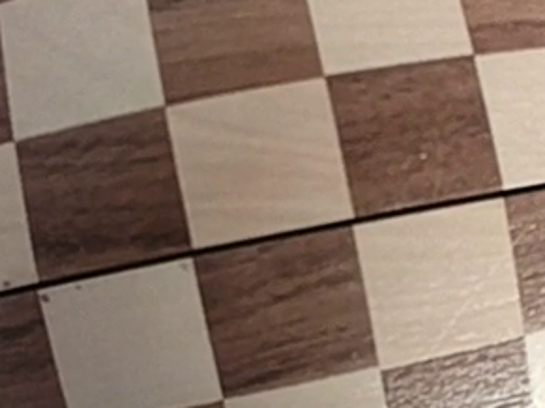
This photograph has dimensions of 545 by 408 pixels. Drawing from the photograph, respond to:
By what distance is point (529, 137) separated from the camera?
4.71 inches

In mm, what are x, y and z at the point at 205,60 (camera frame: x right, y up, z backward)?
(-13, 27, -118)

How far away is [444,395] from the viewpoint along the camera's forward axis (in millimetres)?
117

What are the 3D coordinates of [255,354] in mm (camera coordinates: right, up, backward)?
(-3, -28, -116)

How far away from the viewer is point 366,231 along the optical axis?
11.8 cm

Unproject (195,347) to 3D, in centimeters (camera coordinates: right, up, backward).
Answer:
(-1.4, -2.7, -11.6)

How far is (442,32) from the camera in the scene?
120mm

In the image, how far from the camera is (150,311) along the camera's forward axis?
0.379 ft

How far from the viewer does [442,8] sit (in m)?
0.121

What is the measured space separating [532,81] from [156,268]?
0.084 m

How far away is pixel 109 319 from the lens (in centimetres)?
11.5

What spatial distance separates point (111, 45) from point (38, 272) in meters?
0.046

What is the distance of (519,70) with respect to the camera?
0.120m

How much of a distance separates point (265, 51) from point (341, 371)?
63mm

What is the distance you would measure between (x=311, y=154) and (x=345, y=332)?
0.112 feet

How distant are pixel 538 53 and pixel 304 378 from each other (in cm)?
8.1

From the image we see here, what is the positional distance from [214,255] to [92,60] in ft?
0.147

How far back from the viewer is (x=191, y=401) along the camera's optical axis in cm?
11.5
